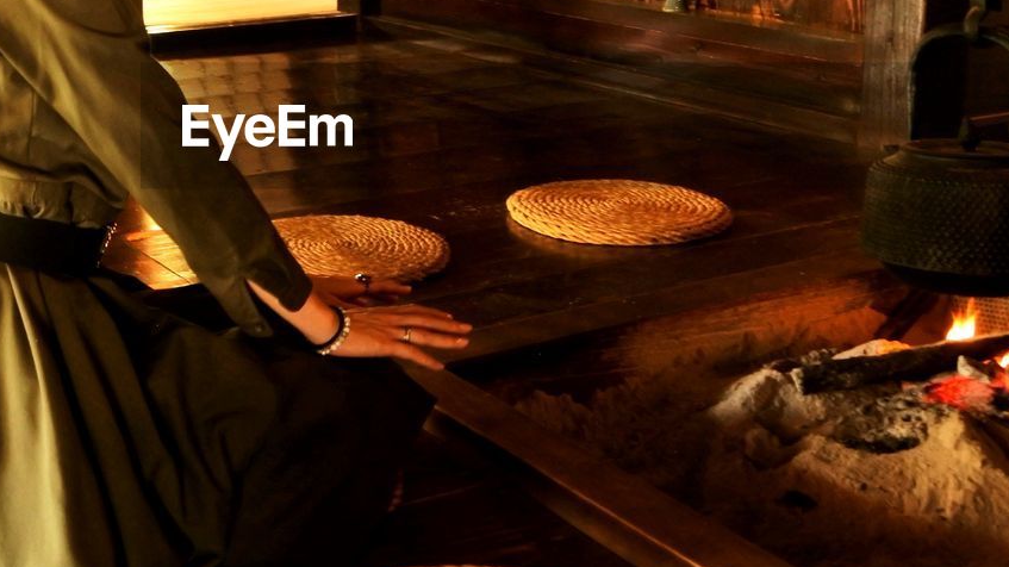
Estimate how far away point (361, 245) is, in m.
2.980
